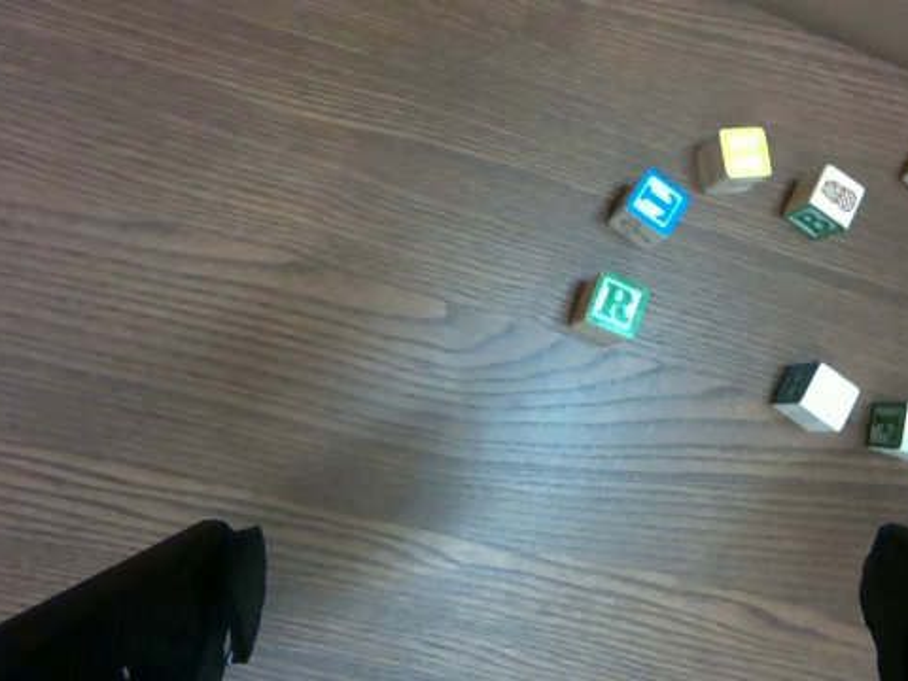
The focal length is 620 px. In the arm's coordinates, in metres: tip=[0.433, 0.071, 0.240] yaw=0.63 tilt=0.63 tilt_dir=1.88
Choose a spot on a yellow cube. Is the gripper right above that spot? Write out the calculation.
Yellow cube: at (734, 154)
Spot straight below the gripper: (431, 465)
Offset right in the picture ≈ 0.168 m
Offset up in the picture ≈ 0.182 m
Picture right, in the arm's axes = (cos(yaw), sin(yaw)) = (cos(0.63), sin(0.63)) = (0.808, 0.589)
Picture up, in the arm's axes = (-sin(yaw), cos(yaw)) = (-0.589, 0.808)
Move = offset right · picture right + offset up · picture up = 0.168 · (0.808, 0.589) + 0.182 · (-0.589, 0.808) = (0.029, 0.246) m
Goal = tip + move = (0.433, 0.071) + (0.029, 0.246) = (0.462, 0.317) m
Length of the move = √(0.029² + 0.246²) = 0.248 m
Lined up (within 0.02 m)? 0.248 ≥ 0.02, so no
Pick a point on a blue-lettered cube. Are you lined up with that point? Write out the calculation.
Blue-lettered cube: at (651, 210)
Spot straight below the gripper: (431, 465)
Offset right in the picture ≈ 0.115 m
Offset up in the picture ≈ 0.143 m
Picture right, in the arm's axes = (cos(yaw), sin(yaw)) = (cos(0.63), sin(0.63)) = (0.808, 0.589)
Picture up, in the arm's axes = (-sin(yaw), cos(yaw)) = (-0.589, 0.808)
Move = offset right · picture right + offset up · picture up = 0.115 · (0.808, 0.589) + 0.143 · (-0.589, 0.808) = (0.009, 0.183) m
Goal = tip + move = (0.433, 0.071) + (0.009, 0.183) = (0.442, 0.254) m
Length of the move = √(0.009² + 0.183²) = 0.183 m
Lined up (within 0.02 m)? 0.183 ≥ 0.02, so no
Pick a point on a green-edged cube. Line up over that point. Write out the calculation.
Green-edged cube: at (613, 301)
Spot straight below the gripper: (431, 465)
Offset right in the picture ≈ 0.093 m
Offset up in the picture ≈ 0.090 m
Picture right, in the arm's axes = (cos(yaw), sin(yaw)) = (cos(0.63), sin(0.63)) = (0.808, 0.589)
Picture up, in the arm's axes = (-sin(yaw), cos(yaw)) = (-0.589, 0.808)
Move = offset right · picture right + offset up · picture up = 0.093 · (0.808, 0.589) + 0.090 · (-0.589, 0.808) = (0.022, 0.127) m
Goal = tip + move = (0.433, 0.071) + (0.022, 0.127) = (0.455, 0.198) m
Length of the move = √(0.022² + 0.127²) = 0.129 m
Lined up before moving (within 0.02 m)? 0.129 ≥ 0.02, so no
